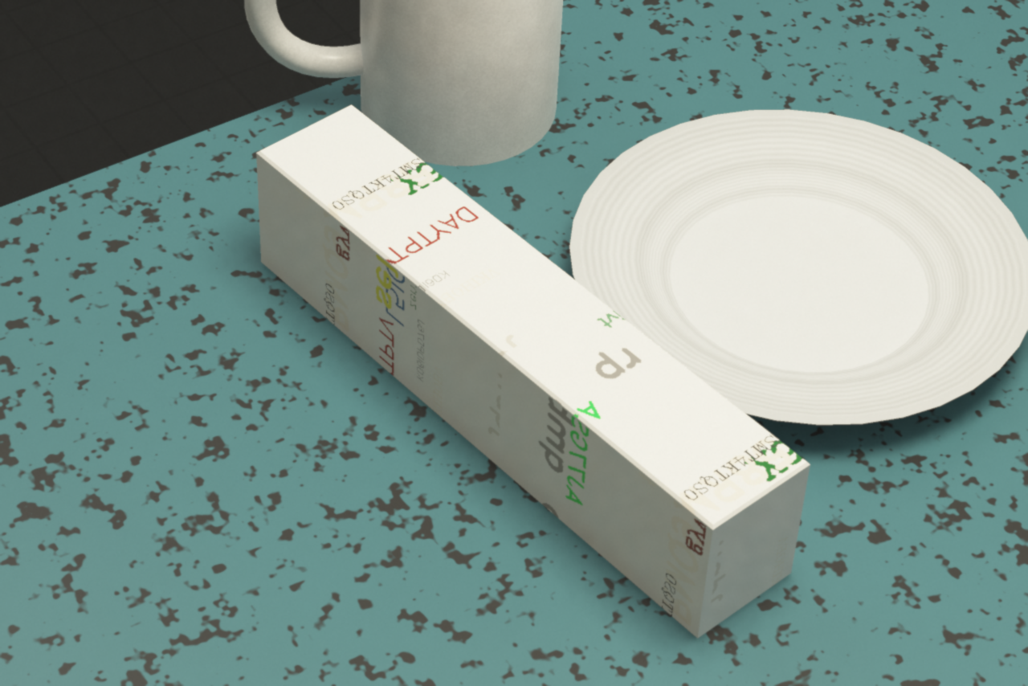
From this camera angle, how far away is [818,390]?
72.0 centimetres

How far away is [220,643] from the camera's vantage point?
65.9 cm

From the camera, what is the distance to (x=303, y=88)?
1.972m

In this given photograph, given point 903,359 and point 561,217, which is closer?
point 903,359

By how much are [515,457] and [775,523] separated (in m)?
0.081

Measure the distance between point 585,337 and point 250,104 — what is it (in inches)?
51.42

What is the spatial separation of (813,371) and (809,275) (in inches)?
1.65

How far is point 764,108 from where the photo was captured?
0.831 m

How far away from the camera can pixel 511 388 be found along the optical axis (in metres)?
0.682

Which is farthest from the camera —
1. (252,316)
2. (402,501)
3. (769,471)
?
(252,316)

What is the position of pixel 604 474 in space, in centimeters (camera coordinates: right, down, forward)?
(2.4, 3.5, 66.4)

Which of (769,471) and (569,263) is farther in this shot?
(569,263)

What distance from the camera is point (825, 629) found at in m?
0.670

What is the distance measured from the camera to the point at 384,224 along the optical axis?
0.713 metres

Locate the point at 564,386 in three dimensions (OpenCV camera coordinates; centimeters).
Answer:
(1.4, 1.2, 66.9)

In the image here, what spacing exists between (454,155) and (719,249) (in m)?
0.092

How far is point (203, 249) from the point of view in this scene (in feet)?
2.526
